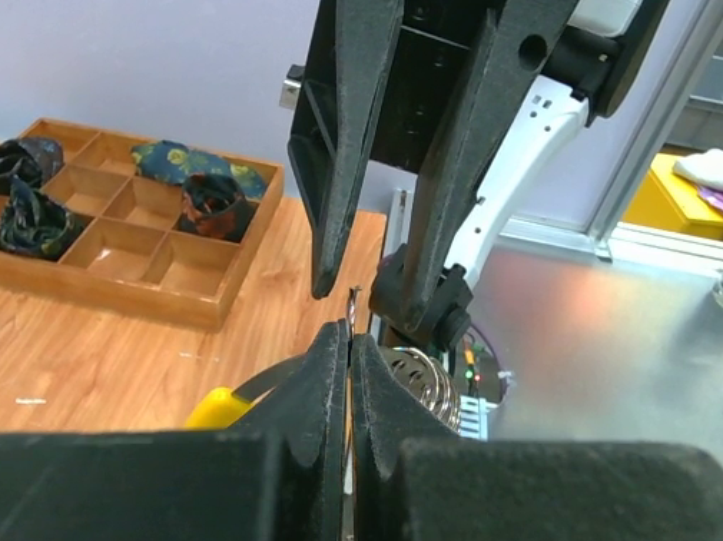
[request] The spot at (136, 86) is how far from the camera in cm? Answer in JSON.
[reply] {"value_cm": 76.1}
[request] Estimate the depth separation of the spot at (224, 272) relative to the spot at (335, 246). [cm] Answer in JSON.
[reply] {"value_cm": 50.3}
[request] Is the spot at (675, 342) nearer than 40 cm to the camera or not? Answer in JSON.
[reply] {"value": false}
